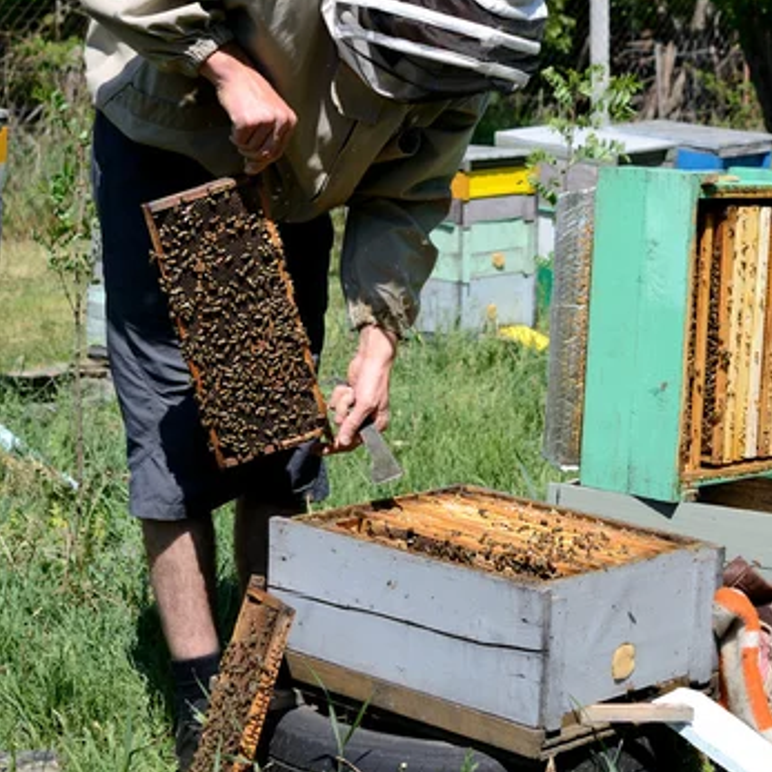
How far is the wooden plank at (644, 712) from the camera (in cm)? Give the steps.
Opposite edges: (579, 712), (694, 712)
Real span ≈ 17.5 cm
Span in the image = 694 - 579 = 115 px
Focal length ≈ 1610 px
Depth = focal length × real span / span in the image = 1610 × 17.5 / 115 = 245.0 cm
